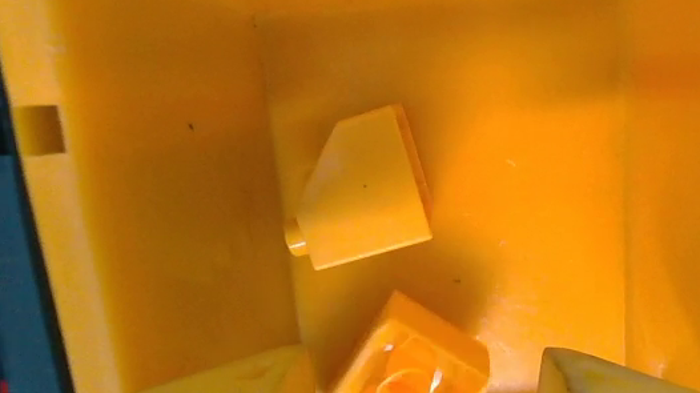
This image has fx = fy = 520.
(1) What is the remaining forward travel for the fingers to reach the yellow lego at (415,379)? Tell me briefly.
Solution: Estimated 3.3 cm.
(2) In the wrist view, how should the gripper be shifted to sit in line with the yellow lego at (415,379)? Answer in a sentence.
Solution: Move the gripper 0.3 cm to the left and 3.7 cm down.
